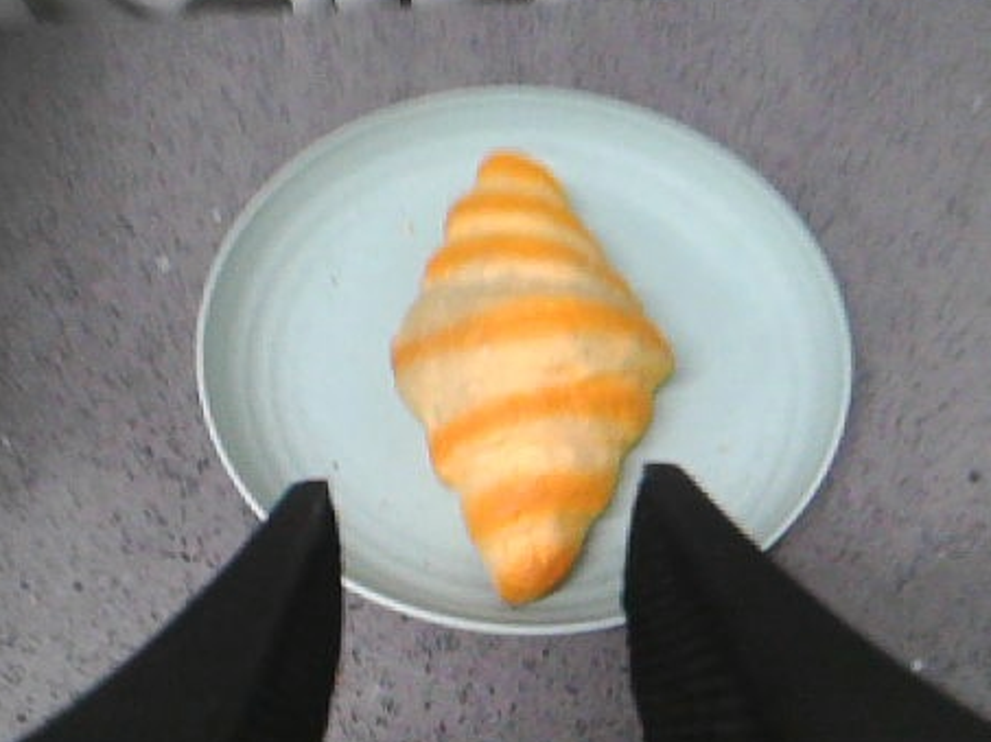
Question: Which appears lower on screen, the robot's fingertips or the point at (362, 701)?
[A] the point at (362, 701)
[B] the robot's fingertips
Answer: [A] the point at (362, 701)

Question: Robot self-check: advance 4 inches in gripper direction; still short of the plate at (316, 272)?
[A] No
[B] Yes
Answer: [B] Yes

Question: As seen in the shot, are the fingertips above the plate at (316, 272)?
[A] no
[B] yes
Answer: [A] no

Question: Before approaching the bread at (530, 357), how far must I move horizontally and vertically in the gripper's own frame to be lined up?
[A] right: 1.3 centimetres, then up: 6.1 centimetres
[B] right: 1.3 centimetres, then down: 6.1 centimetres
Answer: [B] right: 1.3 centimetres, then down: 6.1 centimetres

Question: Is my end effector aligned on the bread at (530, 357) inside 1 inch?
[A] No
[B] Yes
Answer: [A] No

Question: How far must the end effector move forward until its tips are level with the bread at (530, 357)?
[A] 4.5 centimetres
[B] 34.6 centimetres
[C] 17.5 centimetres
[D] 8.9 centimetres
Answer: [C] 17.5 centimetres

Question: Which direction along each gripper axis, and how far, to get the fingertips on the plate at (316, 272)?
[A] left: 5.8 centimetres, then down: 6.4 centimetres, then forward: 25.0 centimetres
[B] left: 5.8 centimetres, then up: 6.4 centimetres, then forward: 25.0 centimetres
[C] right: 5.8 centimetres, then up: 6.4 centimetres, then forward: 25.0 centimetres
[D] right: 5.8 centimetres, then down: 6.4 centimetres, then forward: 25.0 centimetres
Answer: [A] left: 5.8 centimetres, then down: 6.4 centimetres, then forward: 25.0 centimetres

